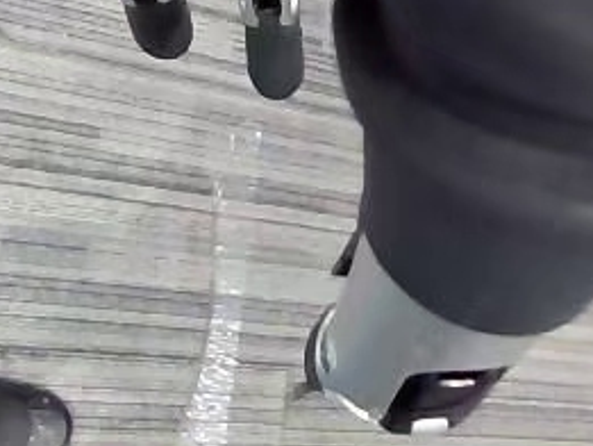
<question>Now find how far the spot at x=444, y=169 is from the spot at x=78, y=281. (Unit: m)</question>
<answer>About 0.593 meters, straight-line.</answer>
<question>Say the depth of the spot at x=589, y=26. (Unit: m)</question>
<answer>0.049 meters from the camera.</answer>
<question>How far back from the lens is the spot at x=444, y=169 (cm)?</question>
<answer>It's about 6.4 centimeters away.</answer>
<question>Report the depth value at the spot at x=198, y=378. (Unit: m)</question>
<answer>About 0.648 meters from the camera.</answer>
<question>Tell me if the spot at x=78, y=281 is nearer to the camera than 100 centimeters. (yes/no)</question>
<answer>Yes.</answer>
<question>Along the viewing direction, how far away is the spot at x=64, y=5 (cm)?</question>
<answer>62.4 centimeters from the camera.</answer>
